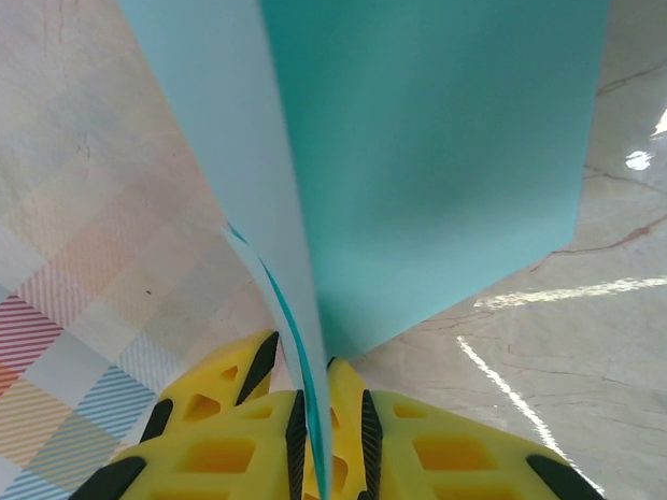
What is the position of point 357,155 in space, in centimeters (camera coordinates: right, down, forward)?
(0.5, -2.1, 9.5)

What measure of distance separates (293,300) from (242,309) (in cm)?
7.6

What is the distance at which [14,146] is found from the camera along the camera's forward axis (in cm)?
18.9

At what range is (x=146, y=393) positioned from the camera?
0.670 m

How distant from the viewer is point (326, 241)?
0.120m

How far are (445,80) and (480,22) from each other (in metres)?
0.011

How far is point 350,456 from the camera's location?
0.124 metres

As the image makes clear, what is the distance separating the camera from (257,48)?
8.7cm

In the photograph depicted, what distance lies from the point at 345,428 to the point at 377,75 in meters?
0.098

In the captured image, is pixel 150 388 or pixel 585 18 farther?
pixel 150 388

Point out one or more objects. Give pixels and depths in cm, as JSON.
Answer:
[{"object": "paper plane", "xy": [450, 154], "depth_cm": 8.6}]

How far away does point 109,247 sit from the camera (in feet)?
0.760

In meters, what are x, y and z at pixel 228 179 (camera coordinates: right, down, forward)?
(-0.032, -0.021, 0.127)

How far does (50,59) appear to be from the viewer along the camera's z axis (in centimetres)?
12.7

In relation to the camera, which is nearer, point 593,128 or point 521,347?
point 593,128

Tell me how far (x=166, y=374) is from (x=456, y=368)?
392 mm

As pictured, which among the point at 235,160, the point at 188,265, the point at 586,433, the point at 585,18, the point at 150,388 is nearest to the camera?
the point at 585,18

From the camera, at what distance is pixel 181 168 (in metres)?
0.139
